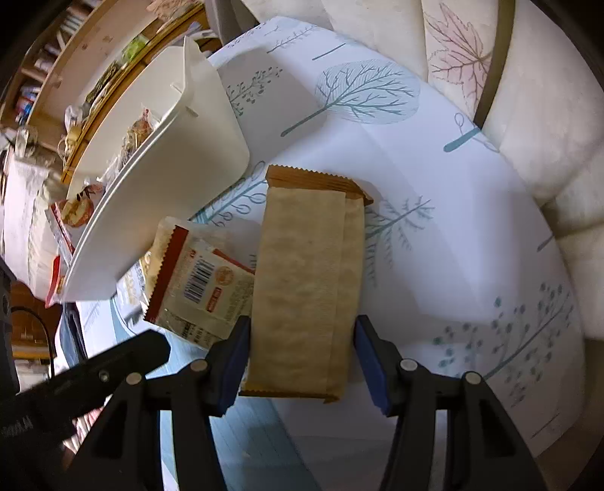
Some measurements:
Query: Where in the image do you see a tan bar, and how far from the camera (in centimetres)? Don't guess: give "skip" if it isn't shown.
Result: 310,280, 11.4 cm
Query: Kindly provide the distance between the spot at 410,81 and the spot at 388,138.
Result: 7.0 cm
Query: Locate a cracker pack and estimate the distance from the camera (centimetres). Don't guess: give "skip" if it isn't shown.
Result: 200,287, 12.4 cm
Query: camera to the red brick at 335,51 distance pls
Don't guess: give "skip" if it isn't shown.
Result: skip
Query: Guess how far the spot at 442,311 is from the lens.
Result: 11.0 cm
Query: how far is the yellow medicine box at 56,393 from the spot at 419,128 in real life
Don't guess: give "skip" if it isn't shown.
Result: skip
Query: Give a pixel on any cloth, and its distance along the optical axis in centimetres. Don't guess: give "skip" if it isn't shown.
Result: 434,189, 12.0 cm
